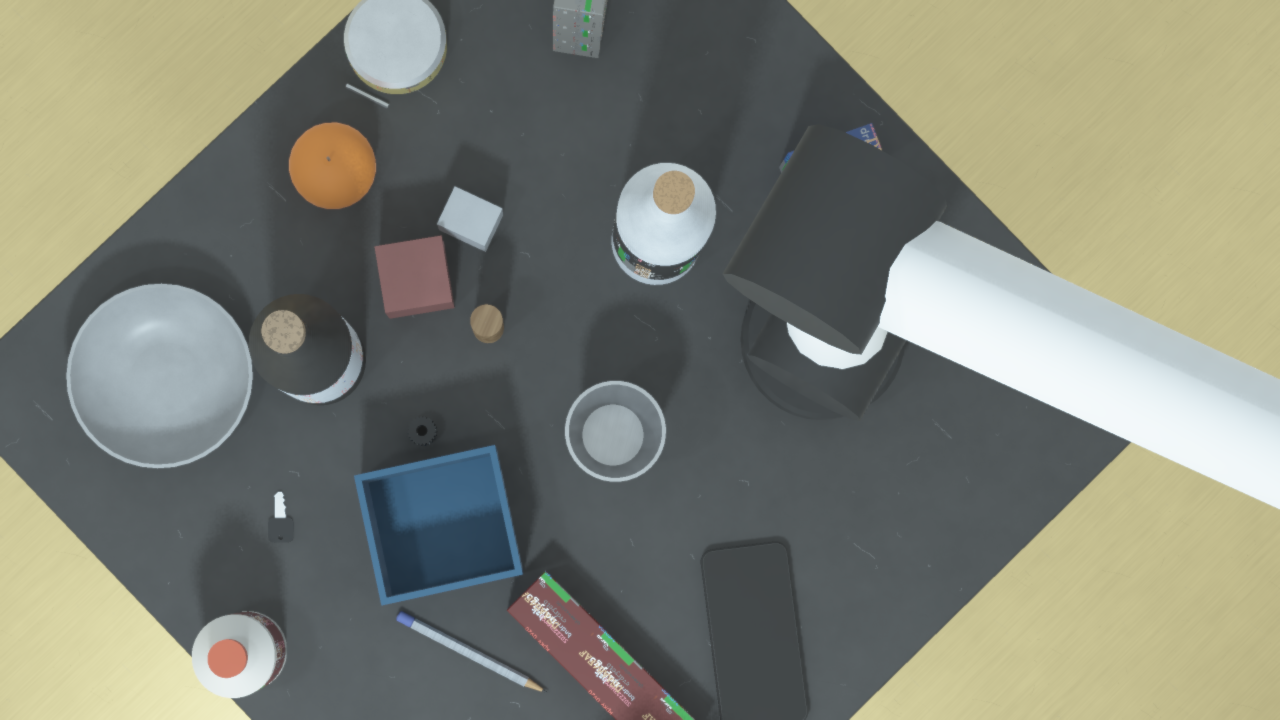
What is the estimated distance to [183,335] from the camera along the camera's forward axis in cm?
207.2

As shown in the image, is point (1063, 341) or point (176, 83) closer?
point (1063, 341)

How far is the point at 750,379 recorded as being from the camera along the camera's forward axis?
6.862 feet

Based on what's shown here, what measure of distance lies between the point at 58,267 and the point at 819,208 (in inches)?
63.98

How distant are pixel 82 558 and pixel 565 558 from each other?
1058mm

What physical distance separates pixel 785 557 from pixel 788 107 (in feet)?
1.254

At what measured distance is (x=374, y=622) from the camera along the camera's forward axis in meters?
2.065

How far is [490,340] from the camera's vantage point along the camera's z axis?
2059mm

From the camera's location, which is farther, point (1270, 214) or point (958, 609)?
point (1270, 214)

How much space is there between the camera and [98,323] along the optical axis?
6.710ft

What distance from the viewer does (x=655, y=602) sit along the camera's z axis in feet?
6.809

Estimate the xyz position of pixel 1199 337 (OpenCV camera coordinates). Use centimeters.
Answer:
(68.1, -2.7, 301.3)

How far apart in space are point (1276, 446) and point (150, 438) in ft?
3.064

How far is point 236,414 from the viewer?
6.702 ft

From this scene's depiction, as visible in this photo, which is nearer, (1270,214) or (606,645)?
(606,645)

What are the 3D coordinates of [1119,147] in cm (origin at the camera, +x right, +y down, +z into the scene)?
(58.6, -26.0, 302.6)

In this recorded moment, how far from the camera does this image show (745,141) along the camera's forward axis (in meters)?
2.106

